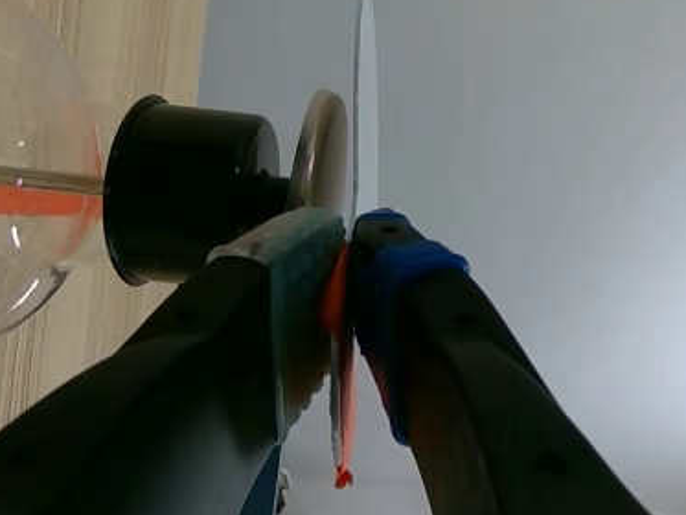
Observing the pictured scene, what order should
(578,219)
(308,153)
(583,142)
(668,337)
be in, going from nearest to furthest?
(308,153)
(583,142)
(578,219)
(668,337)

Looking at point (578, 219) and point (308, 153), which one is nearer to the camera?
point (308, 153)

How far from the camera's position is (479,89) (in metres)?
1.10

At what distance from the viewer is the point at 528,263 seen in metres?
1.43

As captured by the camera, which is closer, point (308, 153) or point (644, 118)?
point (308, 153)

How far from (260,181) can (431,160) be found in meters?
1.12

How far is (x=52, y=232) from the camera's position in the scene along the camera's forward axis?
143 millimetres

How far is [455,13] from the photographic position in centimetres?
99.6

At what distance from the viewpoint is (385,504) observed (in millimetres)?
2566

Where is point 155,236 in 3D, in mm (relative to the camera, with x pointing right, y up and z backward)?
(-35, 4, -140)

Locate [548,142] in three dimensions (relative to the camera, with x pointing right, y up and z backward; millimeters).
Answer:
(343, 192, -1168)

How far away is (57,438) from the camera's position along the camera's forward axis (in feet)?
0.23

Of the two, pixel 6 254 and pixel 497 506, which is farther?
pixel 6 254

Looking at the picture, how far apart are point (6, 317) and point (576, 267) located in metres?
1.37

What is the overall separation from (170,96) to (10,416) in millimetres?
238

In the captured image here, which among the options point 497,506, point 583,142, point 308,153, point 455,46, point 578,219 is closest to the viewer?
point 497,506

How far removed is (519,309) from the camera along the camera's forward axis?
61.48 inches

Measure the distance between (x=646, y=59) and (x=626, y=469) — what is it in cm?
163.3

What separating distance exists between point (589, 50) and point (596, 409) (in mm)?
1210

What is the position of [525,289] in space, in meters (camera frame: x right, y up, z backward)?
(0.384, -0.068, -1.497)

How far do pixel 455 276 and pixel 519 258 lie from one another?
4.457 feet

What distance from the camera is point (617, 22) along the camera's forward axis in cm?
97.3

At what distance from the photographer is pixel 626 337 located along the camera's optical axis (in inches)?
63.18
